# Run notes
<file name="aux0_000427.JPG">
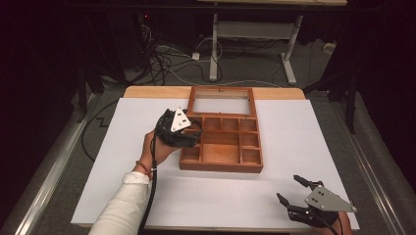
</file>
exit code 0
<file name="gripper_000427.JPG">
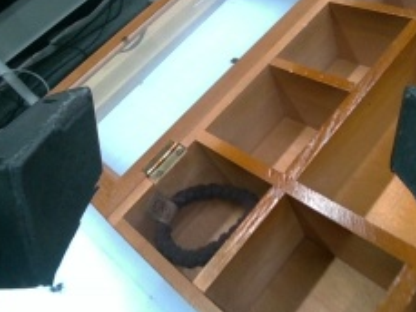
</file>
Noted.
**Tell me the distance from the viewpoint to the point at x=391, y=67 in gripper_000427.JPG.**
8 inches

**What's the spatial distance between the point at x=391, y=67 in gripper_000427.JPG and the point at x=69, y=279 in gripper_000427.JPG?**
9 inches

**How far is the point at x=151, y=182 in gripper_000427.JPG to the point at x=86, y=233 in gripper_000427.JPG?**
4 inches

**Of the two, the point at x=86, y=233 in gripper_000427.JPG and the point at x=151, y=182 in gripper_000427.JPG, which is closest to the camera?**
the point at x=151, y=182 in gripper_000427.JPG

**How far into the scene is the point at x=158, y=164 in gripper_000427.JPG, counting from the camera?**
9 inches

